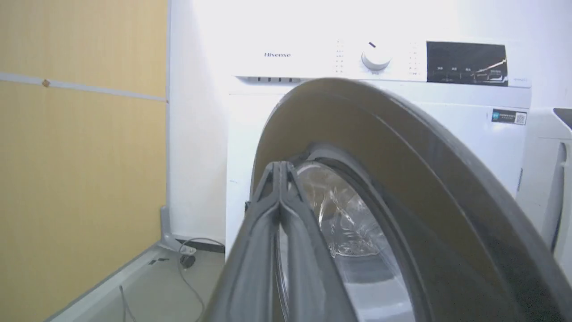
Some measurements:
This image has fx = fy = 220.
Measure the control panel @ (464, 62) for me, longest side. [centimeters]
15.5 cm
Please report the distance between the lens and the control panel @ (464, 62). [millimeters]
404 mm
